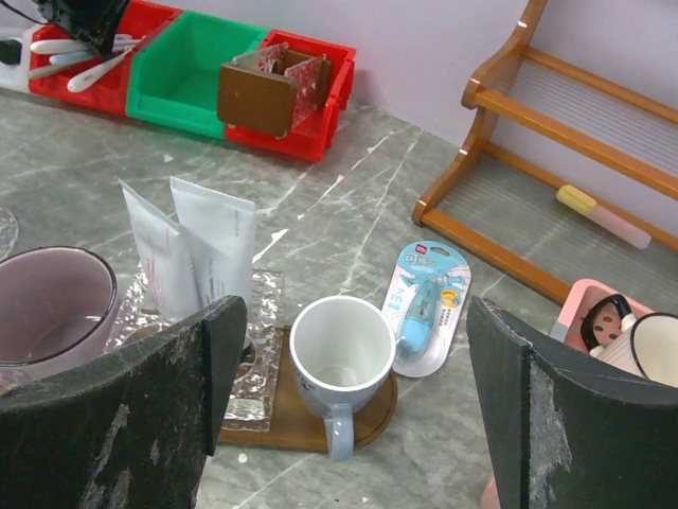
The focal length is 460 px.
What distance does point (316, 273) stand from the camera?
47.2 centimetres

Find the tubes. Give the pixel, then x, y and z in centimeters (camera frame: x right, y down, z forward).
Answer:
(213, 249), at (-7.3, -0.3, 27.4)

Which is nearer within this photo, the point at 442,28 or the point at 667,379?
the point at 667,379

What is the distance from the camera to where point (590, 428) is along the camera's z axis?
63 millimetres

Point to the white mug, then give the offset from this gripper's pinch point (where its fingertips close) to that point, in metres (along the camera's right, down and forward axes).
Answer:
[342,355], offset (-0.002, 0.061, 0.210)

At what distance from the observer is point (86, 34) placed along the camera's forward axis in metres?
0.522

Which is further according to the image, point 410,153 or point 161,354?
point 410,153

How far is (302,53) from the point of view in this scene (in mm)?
616

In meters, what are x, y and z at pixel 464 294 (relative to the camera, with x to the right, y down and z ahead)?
(0.130, 0.041, 0.467)

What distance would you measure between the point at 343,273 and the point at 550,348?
0.384 metres

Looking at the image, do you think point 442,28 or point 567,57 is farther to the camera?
point 442,28

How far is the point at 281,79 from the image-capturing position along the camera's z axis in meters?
0.469

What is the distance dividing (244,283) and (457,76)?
0.433 metres

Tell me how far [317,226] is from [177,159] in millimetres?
193

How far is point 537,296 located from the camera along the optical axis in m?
0.478

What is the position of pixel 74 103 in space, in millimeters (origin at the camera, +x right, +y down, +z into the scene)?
(-317, -182, 571)

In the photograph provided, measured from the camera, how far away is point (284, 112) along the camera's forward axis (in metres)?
0.481

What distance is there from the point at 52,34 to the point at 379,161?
42.0cm

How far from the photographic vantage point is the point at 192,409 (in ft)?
0.358
